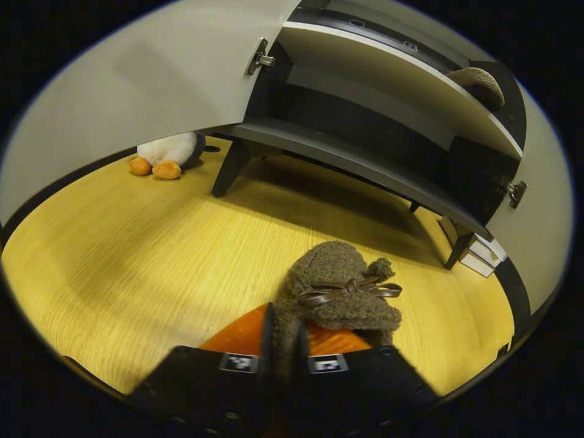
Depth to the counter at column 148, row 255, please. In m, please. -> 0.153 m
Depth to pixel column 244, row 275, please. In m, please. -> 0.182 m
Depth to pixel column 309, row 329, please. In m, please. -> 0.096 m
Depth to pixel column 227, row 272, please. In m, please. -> 0.177 m
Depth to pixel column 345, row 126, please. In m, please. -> 0.424 m
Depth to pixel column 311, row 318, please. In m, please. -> 0.100 m
